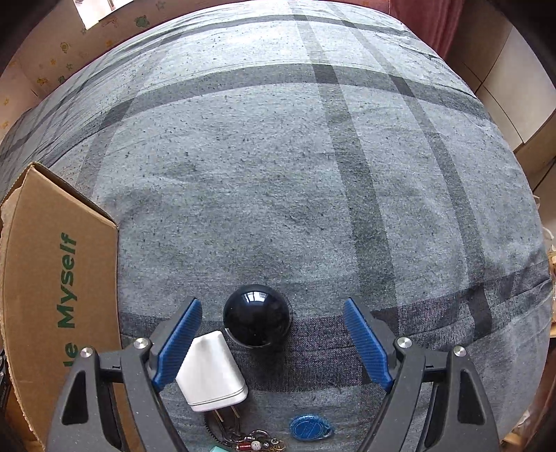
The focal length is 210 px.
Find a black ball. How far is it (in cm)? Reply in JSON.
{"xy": [256, 315], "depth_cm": 10.5}
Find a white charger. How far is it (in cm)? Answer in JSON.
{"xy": [212, 372], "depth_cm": 11.0}
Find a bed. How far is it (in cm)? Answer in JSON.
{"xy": [278, 173], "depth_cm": 16.5}
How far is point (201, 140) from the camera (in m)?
0.181
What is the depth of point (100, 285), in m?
0.126
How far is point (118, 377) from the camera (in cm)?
5.6
